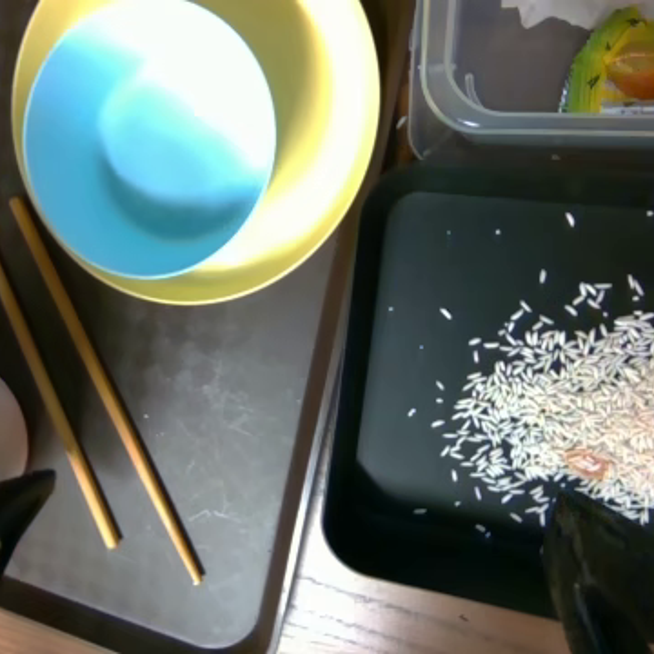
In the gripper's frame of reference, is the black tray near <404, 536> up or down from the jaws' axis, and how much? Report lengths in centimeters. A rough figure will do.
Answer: 15 centimeters down
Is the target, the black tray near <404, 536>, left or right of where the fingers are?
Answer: Right
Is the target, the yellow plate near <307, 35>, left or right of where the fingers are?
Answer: Right
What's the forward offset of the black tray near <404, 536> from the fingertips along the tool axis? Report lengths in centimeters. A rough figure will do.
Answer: About 15 centimeters
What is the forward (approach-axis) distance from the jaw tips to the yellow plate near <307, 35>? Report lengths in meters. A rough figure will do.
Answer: About 0.23 meters
